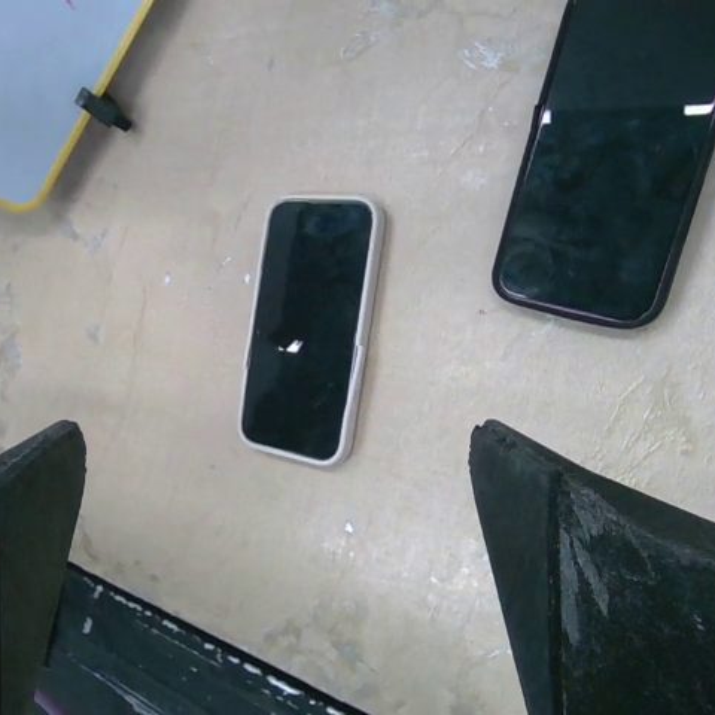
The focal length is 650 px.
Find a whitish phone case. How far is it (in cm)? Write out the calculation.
Location: (292, 455)
Opposite edges: (291, 459), (329, 196)
Size in the image = √((329 - 291)² + (459 - 196)²) = 266 px
Physical size ≈ 15.2 cm
Depth = focal length × physical size / size in the image = 650 × 15.2 / 266 = 37.1 cm
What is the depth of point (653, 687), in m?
0.077
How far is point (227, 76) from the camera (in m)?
0.427
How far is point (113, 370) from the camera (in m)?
0.480
